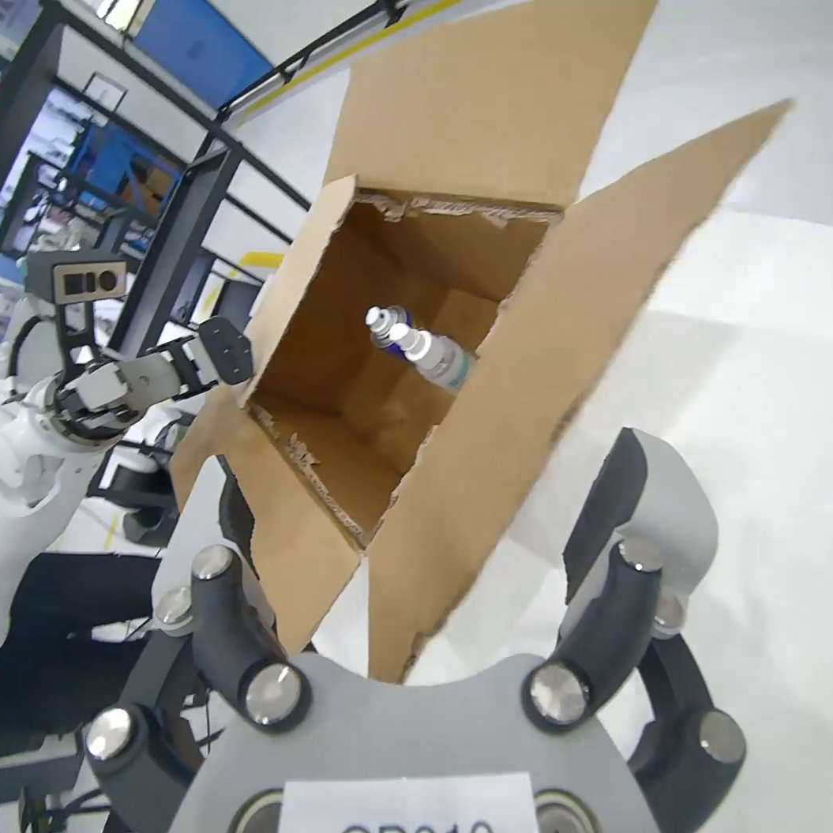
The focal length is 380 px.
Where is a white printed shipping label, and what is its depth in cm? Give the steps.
Pixel: (467, 803)
Endpoints: (283, 803), (534, 803)
Apparent size = 534 − 283 = 251 px
Actual size ≈ 3.3 cm
Distance = focal length × actual size / apparent size = 380 × 3.3 / 251 = 5.0 cm
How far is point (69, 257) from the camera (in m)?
0.288
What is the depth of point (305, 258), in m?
0.369
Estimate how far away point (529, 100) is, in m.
0.225
